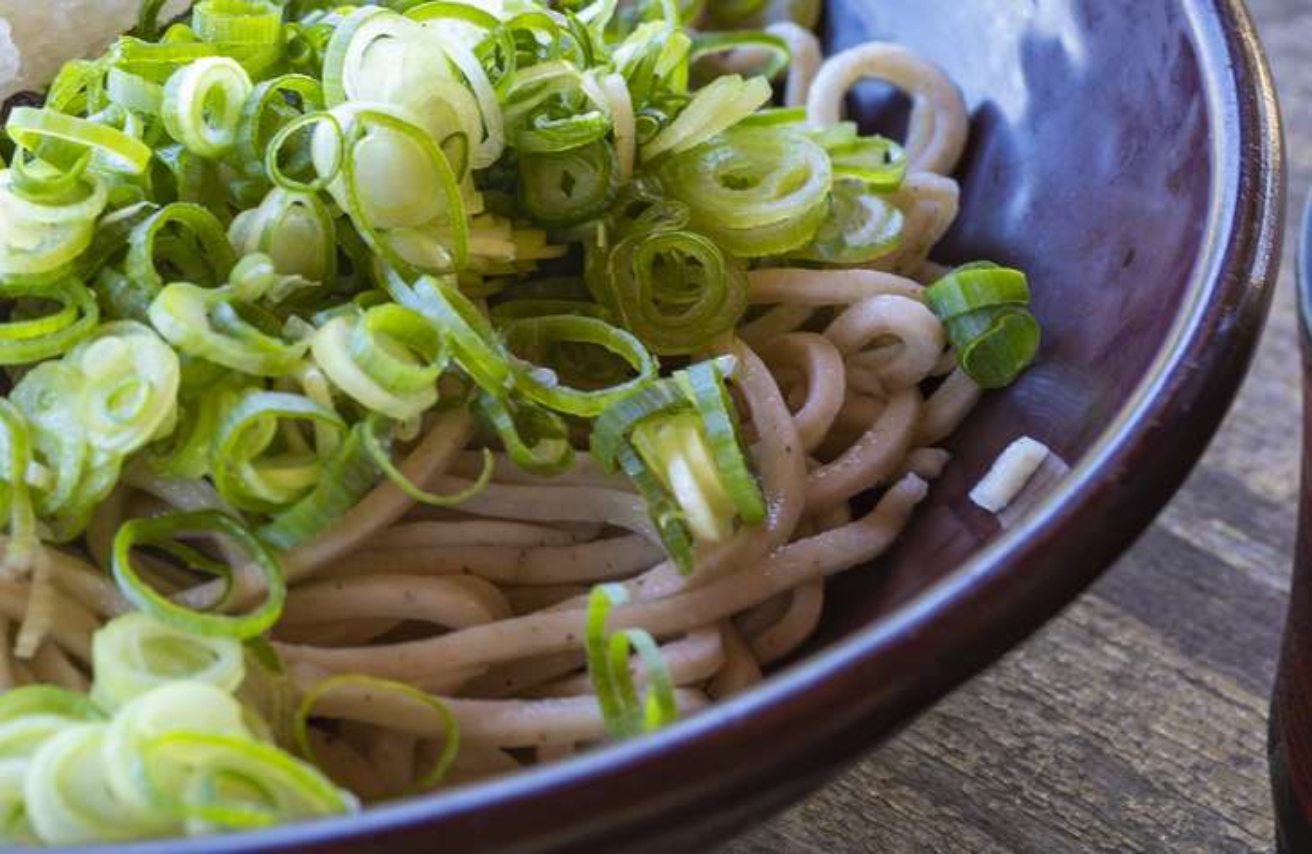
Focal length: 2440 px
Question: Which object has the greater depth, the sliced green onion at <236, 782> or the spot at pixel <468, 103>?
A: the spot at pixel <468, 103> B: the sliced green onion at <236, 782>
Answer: A

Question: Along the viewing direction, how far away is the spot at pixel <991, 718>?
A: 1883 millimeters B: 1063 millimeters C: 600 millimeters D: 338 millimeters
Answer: D

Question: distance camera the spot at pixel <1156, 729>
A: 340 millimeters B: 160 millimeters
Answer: A

